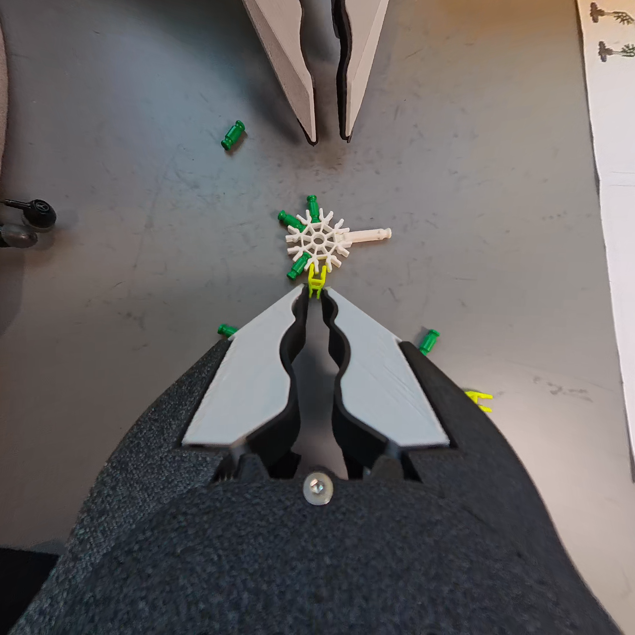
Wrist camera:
Depth difference? the grey worktop @ 481,206 vs. the point at 123,423. 2.8 cm
Where along the depth axis is the white wheel @ 317,240, counting from the camera? 15.7 cm
Range to the white rod @ 369,236? 15.7 cm
Which one's further back, the lime clip @ 315,281 or the point at 243,531? the lime clip @ 315,281
Please identify which of the point at 228,343 and the point at 455,183 is nearest the camera. the point at 228,343
Which is the more faraway one, the point at 47,511 or the point at 243,58? the point at 243,58
